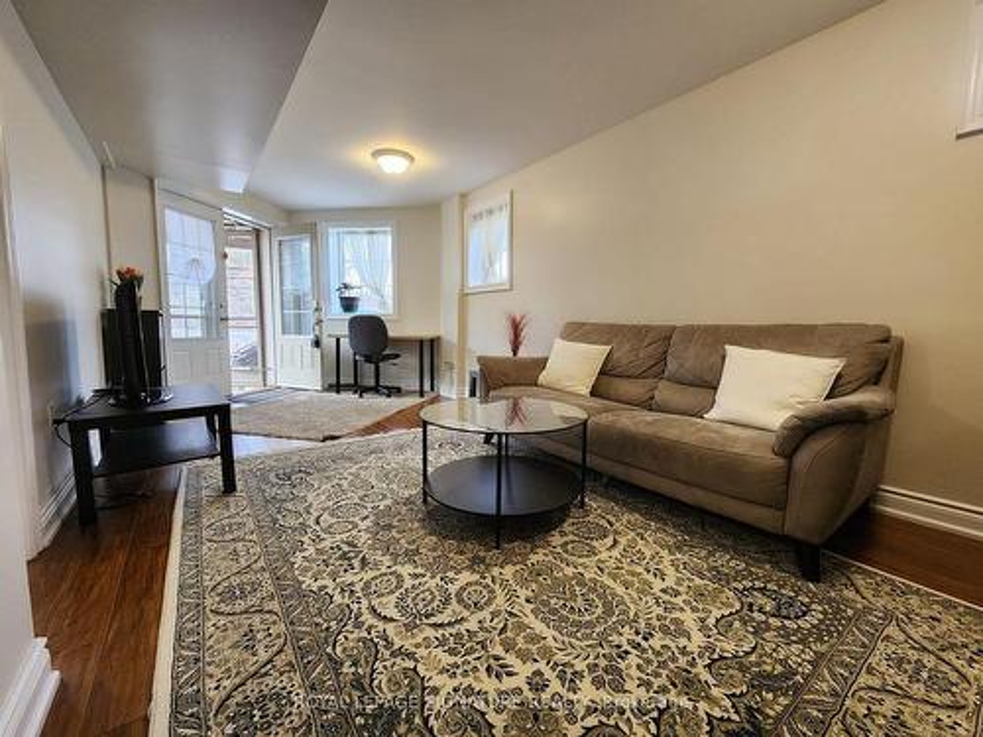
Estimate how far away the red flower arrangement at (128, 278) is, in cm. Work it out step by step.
Edges: (114, 278), (144, 278)
True span ≈ 14.9 cm
Apparent span = 144 - 114 = 30 px
Focal length ≈ 430 px
Depth = focal length · true span / apparent span = 430 · 14.9 / 30 = 213.6 cm
